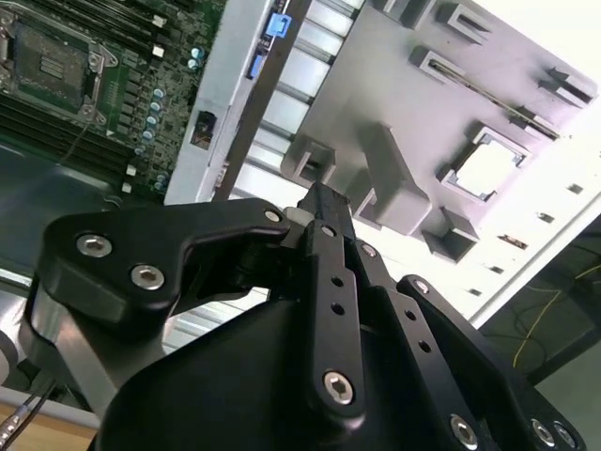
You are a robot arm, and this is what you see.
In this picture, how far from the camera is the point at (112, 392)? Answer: 6.2 cm
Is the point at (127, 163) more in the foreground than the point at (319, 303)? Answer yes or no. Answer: no
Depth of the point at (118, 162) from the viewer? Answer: 36.3 cm
